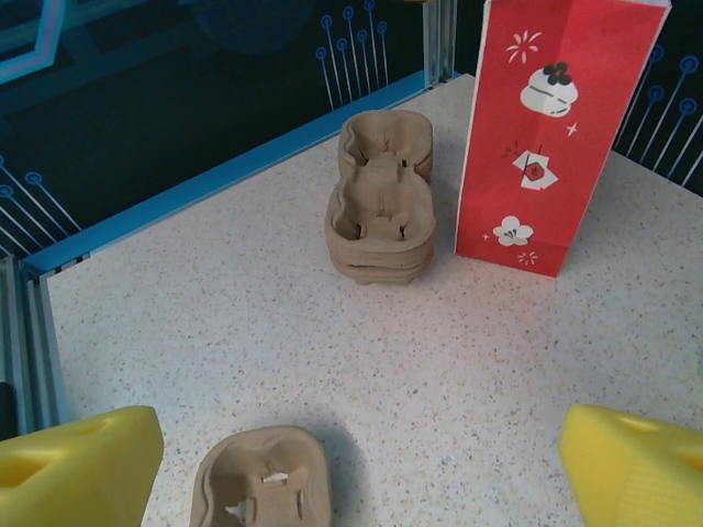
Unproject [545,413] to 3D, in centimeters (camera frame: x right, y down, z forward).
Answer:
(16.4, 12.4, 36.5)

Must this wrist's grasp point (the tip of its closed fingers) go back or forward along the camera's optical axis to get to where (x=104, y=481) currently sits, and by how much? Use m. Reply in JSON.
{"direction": "back", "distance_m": 0.019}

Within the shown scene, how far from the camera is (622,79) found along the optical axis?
0.932 ft

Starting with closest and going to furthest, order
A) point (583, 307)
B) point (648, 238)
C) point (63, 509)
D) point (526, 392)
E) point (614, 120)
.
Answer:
point (63, 509), point (614, 120), point (526, 392), point (583, 307), point (648, 238)

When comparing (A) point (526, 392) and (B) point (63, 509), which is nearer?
(B) point (63, 509)

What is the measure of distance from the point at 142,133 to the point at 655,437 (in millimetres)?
646

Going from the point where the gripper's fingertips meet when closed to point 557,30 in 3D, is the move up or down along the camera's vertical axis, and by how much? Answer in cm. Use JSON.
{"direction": "up", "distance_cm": 19.1}

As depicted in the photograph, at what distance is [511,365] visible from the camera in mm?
396

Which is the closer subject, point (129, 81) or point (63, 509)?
point (63, 509)

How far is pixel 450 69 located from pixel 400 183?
419mm

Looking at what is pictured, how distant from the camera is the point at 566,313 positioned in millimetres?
421

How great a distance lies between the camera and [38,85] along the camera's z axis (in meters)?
0.487

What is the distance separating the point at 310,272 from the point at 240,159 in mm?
279

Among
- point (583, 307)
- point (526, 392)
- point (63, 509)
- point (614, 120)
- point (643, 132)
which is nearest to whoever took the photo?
point (63, 509)

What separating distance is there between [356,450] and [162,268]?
1.088 feet

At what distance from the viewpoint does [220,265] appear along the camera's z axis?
52.4 cm

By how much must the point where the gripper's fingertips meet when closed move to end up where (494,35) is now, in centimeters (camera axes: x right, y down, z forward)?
(9.5, -19.3, 19.7)

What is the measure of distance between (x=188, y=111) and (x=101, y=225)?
0.210 m

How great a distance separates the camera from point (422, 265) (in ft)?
1.370

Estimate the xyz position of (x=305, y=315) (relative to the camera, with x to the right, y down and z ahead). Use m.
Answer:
(-0.050, 0.051, 0.461)

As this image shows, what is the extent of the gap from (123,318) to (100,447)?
47.4 cm

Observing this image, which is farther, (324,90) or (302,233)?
(324,90)

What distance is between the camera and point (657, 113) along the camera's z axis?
48.8 centimetres

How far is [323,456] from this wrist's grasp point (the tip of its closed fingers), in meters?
0.262

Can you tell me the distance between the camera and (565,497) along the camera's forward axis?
32.5 cm

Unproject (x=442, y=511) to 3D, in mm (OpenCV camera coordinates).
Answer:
(69, 189, 331)

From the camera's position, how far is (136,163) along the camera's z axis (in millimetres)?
602
